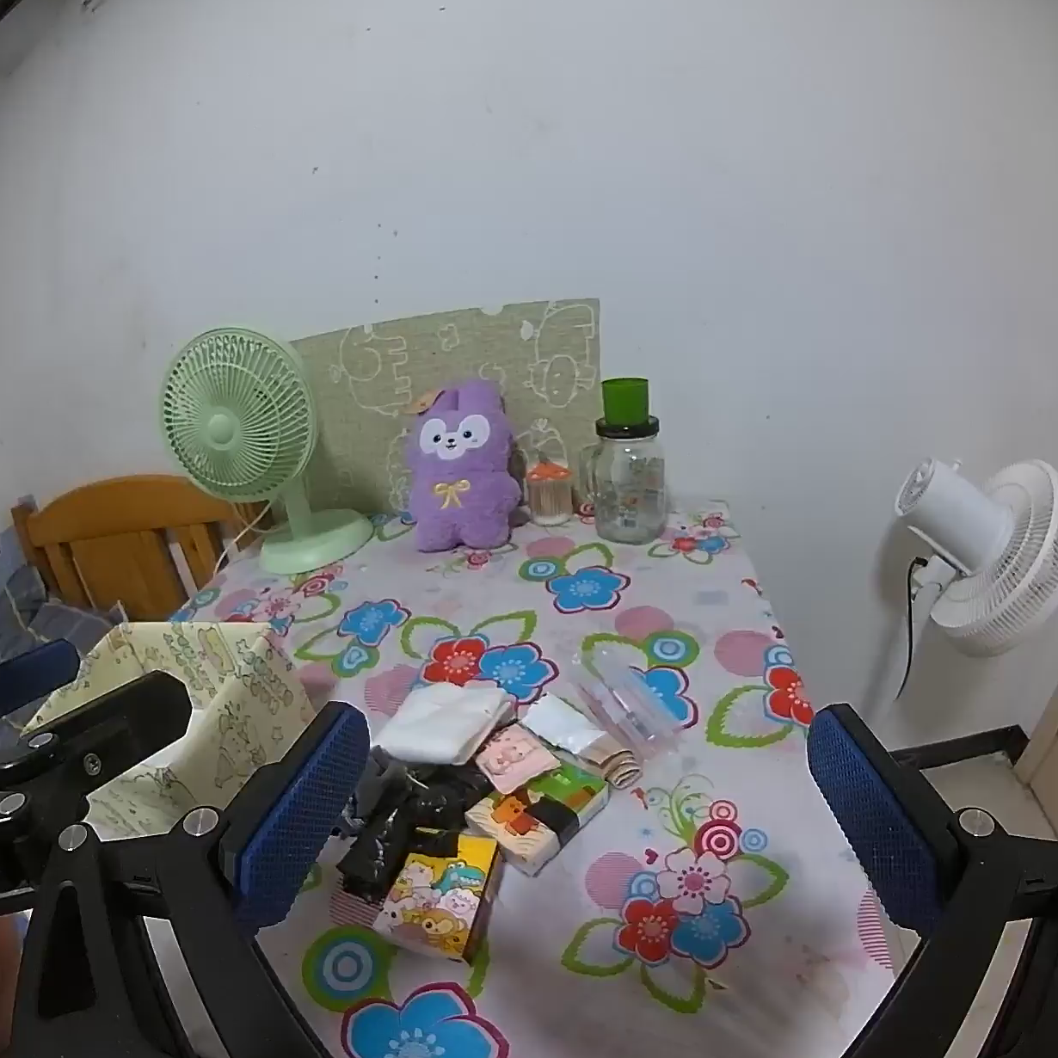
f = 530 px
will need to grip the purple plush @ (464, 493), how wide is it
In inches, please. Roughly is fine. Around 5 in across.
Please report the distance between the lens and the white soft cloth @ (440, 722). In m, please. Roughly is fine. Around 0.32 m.
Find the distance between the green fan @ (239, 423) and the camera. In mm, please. I'd say 478 mm.
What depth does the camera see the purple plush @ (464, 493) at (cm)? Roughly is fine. 61 cm from the camera.
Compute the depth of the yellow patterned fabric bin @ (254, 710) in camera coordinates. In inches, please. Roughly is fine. About 11 in from the camera.
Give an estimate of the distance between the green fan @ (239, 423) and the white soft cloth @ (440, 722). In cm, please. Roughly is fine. Roughly 41 cm in a straight line.
